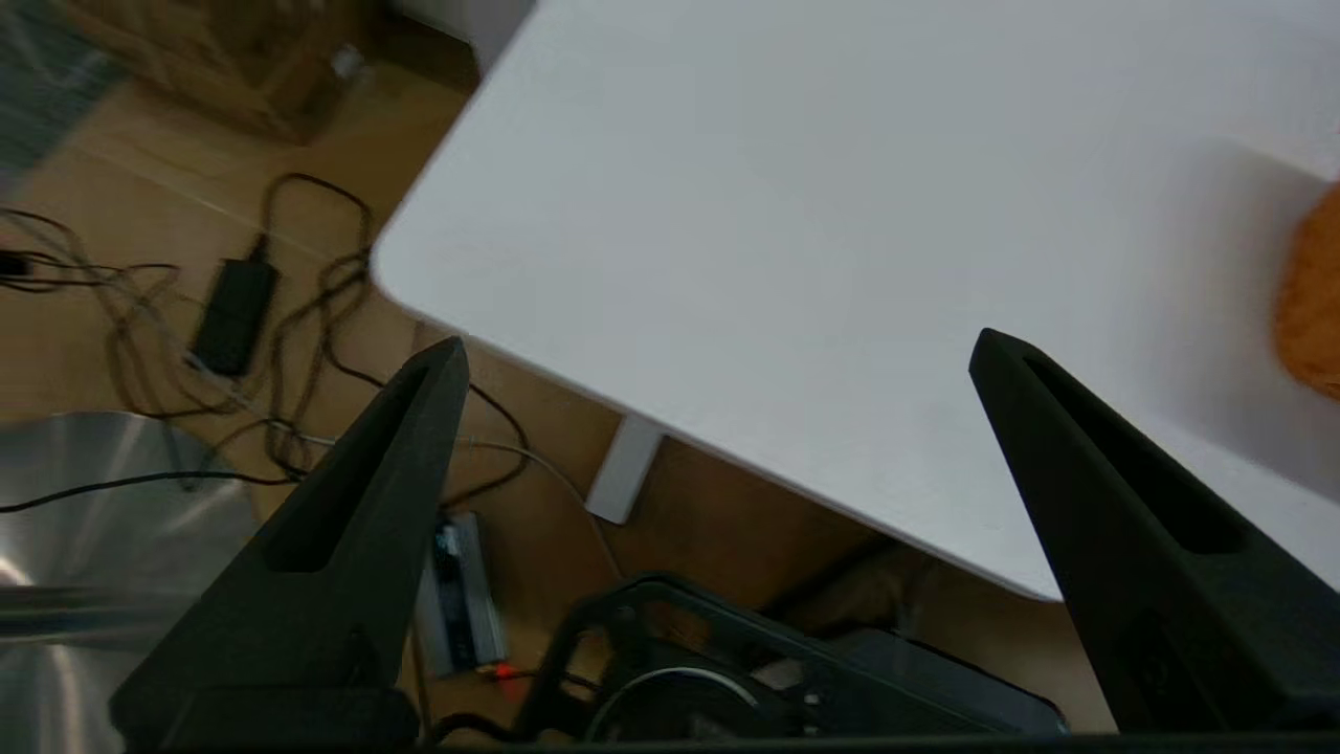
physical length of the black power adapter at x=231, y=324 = 8.5 inches
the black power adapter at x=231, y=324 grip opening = 3.3 inches
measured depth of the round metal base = 32.4 inches
